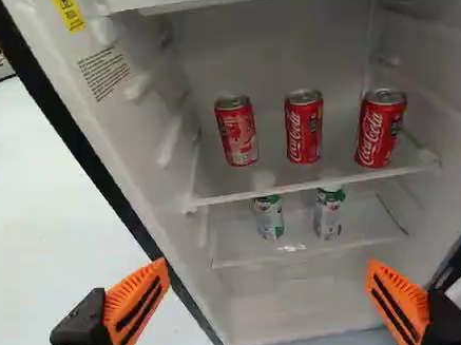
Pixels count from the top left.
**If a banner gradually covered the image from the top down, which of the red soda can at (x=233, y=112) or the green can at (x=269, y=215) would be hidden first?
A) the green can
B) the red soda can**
B) the red soda can

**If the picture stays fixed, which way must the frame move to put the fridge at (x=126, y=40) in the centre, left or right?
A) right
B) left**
B) left

